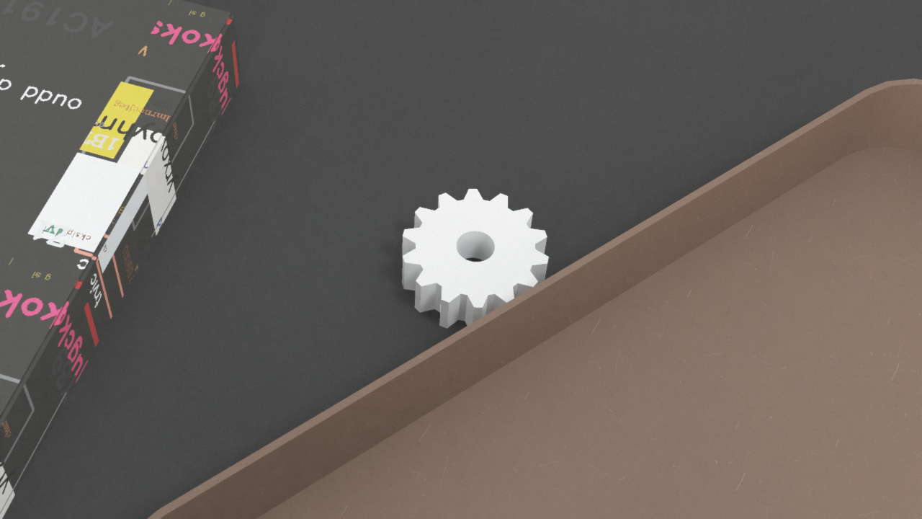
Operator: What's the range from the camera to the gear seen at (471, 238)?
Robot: 402 mm
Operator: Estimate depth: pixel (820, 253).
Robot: 413 mm
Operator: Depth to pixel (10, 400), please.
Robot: 343 mm
